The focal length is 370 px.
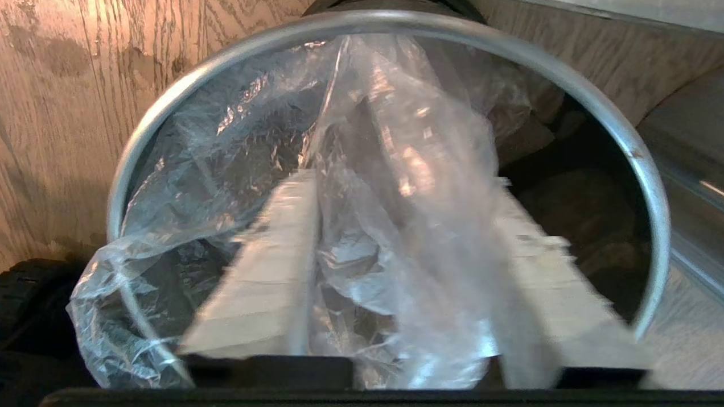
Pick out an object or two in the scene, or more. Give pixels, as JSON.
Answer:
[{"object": "trash bag", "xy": [225, 146]}]

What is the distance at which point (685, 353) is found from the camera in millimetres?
559

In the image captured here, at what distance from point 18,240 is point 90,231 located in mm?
123

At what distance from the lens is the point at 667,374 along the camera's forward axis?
587mm

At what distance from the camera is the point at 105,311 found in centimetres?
12.1

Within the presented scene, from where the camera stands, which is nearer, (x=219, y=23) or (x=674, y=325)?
(x=219, y=23)

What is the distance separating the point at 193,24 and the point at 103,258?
1.136 ft

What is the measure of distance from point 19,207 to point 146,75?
0.30 metres

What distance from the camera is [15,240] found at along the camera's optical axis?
1.792ft

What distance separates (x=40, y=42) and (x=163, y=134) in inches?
17.00

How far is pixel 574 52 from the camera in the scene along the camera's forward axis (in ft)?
1.20

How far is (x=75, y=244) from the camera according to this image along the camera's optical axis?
542mm

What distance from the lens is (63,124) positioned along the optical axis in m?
0.45

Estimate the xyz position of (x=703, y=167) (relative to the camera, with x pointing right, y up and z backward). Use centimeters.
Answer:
(31.0, 3.3, -32.8)

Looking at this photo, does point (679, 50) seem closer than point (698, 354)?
Yes

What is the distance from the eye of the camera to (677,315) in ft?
1.74

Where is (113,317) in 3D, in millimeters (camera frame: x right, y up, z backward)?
(-84, -39, -123)

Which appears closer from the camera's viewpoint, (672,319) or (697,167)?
(697,167)
